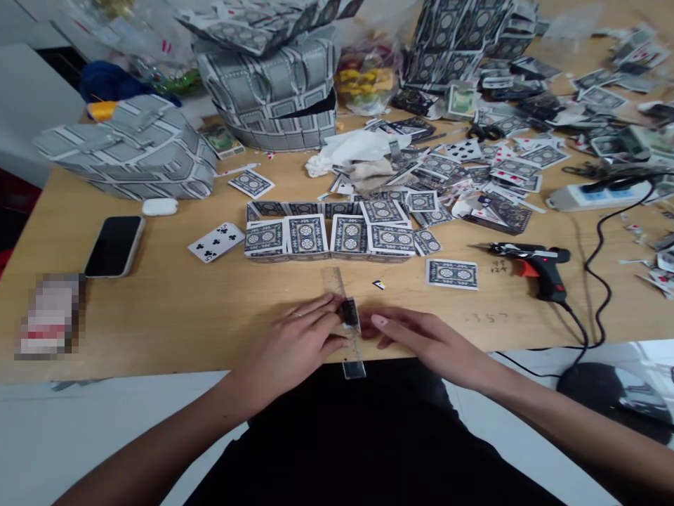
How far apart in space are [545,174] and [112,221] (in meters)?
0.972

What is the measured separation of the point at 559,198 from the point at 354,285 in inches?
16.18

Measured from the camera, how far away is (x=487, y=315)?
13.41 inches

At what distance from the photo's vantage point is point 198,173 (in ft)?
1.212

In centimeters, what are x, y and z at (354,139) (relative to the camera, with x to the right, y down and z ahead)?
(3.1, -28.5, 41.7)

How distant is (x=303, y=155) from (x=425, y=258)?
0.362 meters

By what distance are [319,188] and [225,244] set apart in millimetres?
230

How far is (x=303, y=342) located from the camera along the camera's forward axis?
241 millimetres

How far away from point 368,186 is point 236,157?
29.2 centimetres

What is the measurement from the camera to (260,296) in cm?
33.9

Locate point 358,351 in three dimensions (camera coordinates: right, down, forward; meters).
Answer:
(0.030, 0.186, 0.318)

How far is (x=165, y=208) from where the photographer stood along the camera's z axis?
392mm

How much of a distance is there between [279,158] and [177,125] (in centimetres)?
17.8

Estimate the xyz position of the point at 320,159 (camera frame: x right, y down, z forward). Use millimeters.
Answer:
(-31, -227, 401)

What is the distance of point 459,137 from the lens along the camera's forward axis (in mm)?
475

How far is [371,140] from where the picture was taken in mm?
413

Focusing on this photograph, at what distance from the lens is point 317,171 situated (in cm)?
41.3

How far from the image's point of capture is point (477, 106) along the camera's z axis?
50.5 cm
